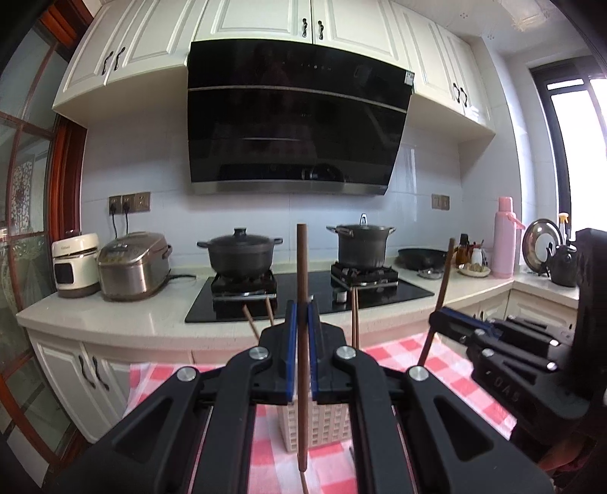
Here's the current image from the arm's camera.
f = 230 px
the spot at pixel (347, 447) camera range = 281 millimetres
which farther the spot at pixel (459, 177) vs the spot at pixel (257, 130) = the spot at pixel (459, 177)
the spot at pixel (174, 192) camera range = 958 millimetres
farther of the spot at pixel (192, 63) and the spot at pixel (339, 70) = the spot at pixel (339, 70)
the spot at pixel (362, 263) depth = 830 millimetres
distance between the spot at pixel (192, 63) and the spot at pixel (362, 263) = 969 millimetres
